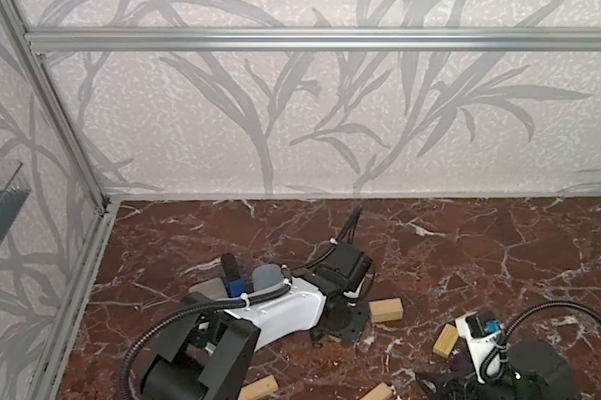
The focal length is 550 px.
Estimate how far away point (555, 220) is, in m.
1.204
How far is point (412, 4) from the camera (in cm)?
94.6
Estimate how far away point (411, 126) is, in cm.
114.8
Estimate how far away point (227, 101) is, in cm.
109.3
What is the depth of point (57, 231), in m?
1.120
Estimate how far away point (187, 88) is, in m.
1.066
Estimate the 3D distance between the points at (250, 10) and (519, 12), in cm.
47.0
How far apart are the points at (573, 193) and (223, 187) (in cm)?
82.4
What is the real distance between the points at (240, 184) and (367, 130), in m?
0.322
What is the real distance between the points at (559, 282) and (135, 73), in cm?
92.5
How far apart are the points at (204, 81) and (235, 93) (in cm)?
6.3
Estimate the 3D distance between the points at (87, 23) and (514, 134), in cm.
86.0
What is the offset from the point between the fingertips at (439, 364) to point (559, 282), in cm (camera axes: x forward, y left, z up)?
26.2, -29.2, 10.8
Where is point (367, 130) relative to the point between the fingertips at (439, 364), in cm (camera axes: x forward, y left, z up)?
31.4, 9.3, 42.5
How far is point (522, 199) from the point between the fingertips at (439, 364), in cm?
57.3
